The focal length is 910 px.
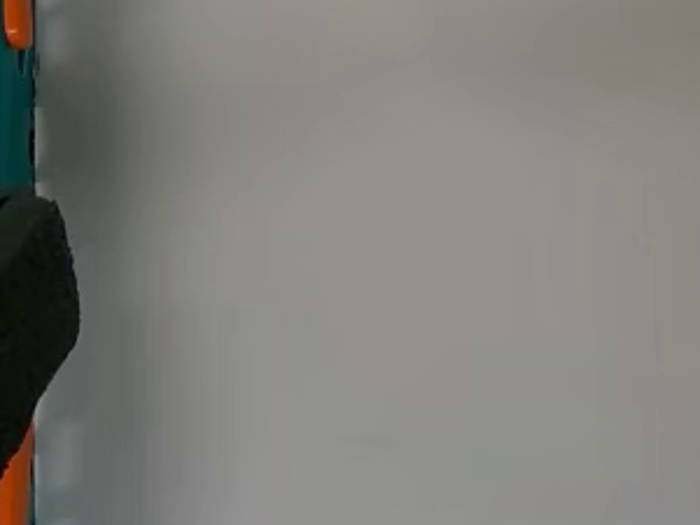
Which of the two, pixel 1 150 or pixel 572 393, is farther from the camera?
pixel 572 393

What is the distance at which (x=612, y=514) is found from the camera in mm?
338

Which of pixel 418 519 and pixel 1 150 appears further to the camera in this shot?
pixel 418 519

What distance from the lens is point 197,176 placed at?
1.238 ft

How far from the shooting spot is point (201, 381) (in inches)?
14.15

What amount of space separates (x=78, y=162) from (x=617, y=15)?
0.774 feet

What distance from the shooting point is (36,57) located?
394 millimetres

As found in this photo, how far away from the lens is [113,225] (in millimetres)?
375

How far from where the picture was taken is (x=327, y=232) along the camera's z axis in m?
0.369

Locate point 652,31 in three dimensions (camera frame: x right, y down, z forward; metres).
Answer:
(0.132, -0.101, 0.379)

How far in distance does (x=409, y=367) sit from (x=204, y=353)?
7.8cm

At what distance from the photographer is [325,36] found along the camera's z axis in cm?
38.7

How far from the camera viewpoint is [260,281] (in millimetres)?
366

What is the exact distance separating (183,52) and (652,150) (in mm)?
203

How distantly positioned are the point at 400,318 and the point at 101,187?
0.430 ft

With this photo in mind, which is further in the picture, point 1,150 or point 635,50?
point 635,50

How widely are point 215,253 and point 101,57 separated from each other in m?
0.101

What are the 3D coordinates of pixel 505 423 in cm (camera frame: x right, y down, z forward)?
(5.9, 5.9, 34.7)

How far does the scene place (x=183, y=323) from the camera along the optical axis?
0.365 metres

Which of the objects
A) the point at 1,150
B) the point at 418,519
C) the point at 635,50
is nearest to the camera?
the point at 1,150

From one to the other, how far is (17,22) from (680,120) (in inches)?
10.25

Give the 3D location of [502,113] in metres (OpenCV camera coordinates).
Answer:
(0.064, -0.063, 0.375)

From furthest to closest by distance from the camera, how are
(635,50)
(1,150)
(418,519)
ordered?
(635,50) > (418,519) > (1,150)
